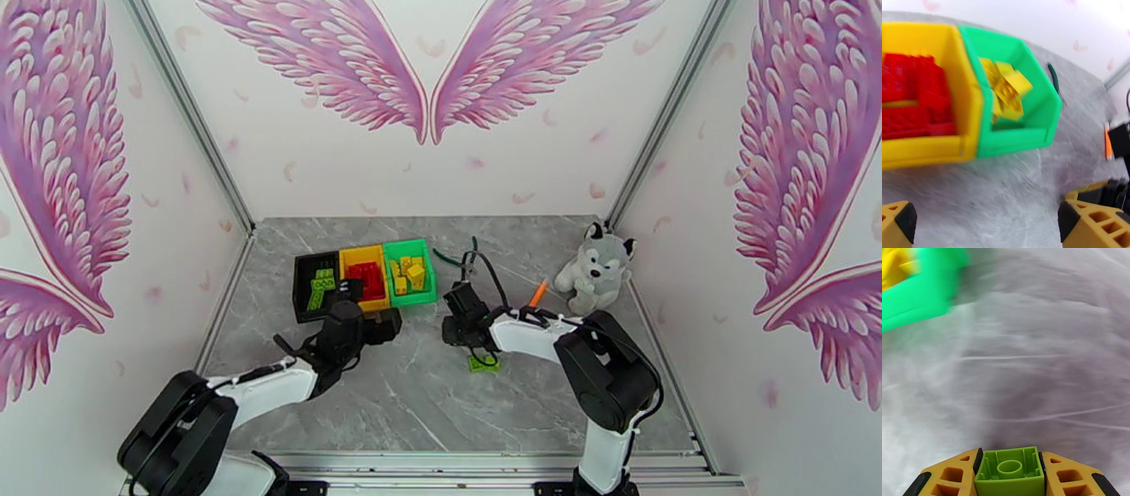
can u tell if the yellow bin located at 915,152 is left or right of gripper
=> Left.
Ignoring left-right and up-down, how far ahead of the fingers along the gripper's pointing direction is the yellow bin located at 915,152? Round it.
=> Approx. 6 centimeters.
